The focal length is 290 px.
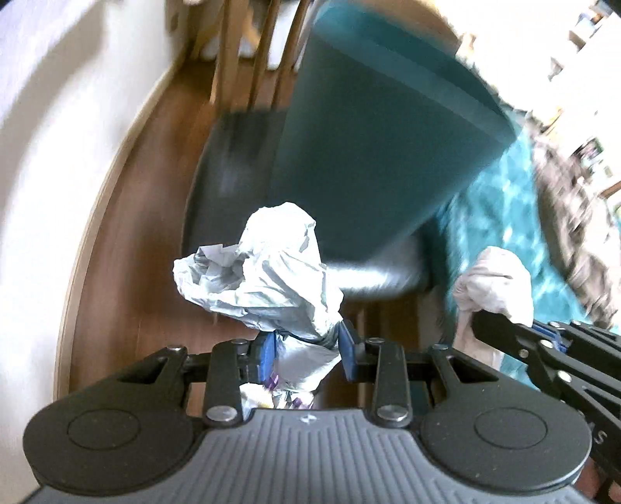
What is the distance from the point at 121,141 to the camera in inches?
31.67

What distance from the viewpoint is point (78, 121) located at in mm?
492

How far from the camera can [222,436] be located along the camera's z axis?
0.051m

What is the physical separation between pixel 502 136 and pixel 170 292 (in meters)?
0.837

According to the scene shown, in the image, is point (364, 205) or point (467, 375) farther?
point (364, 205)

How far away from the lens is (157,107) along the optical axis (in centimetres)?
100.8

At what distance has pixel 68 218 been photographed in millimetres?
567

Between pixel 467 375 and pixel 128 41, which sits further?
pixel 128 41

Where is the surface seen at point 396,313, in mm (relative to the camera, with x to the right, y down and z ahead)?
(237, 146, 740)

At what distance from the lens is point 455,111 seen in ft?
0.564

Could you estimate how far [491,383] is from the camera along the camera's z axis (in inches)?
2.43

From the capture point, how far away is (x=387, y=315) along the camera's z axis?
0.784 m

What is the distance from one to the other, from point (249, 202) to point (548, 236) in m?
0.615

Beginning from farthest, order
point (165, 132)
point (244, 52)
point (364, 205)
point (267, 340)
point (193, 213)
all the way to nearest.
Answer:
point (244, 52) > point (165, 132) > point (193, 213) > point (364, 205) > point (267, 340)

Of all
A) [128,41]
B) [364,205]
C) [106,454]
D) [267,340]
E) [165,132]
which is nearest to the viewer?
[106,454]

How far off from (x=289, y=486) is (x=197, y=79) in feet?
4.941

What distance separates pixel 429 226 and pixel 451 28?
40.1 centimetres

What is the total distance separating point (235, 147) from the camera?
47.6cm

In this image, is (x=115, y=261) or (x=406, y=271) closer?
(x=406, y=271)

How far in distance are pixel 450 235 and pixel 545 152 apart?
0.526 m

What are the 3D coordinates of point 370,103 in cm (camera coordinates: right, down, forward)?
(4.6, -11.5, 19.0)

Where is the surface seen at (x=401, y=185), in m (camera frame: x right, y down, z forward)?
(0.089, -0.069, 0.260)

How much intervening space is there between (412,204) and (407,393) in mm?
248
